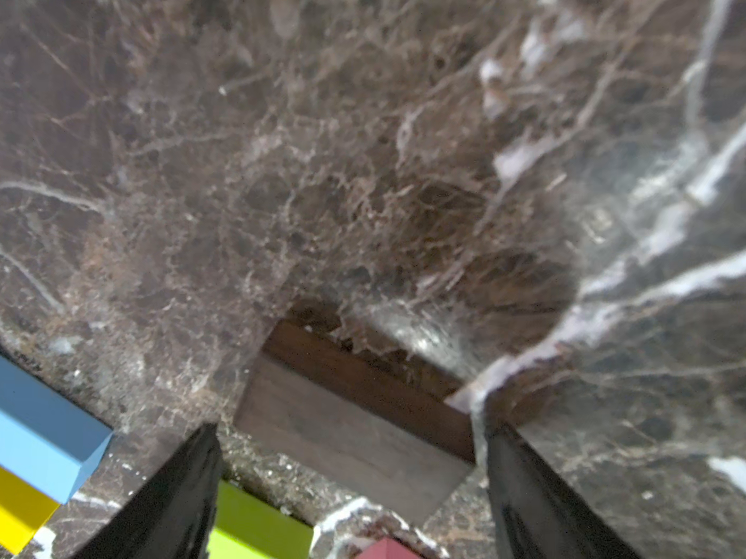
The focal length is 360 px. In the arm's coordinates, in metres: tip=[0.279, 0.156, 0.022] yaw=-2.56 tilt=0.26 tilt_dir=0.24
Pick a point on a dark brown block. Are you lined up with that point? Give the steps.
Dark brown block: pixel (343, 400)
Going straight down, the gripper lands at: (353, 445)
Error right in the image ≈ -0.002 m
Error up in the image ≈ 0.017 m
Image right, in the arm's axes = (cos(yaw), sin(yaw)) = (cos(-2.56), sin(-2.56)) = (-0.836, -0.549)
Image up, in the arm's axes = (-sin(yaw), cos(yaw)) = (0.549, -0.836)
Move = error right · image right + error up · image up = -0.002 · (-0.836, -0.549) + 0.017 · (0.549, -0.836) = (0.011, -0.013) m
New position = tip + move = (0.279, 0.156) + (0.011, -0.013) = (0.290, 0.143) m
Distance to move = √(0.011² + (-0.013)²) = 0.017 m
Lined up (within 0.02 m)? 0.017 < 0.02, so yes
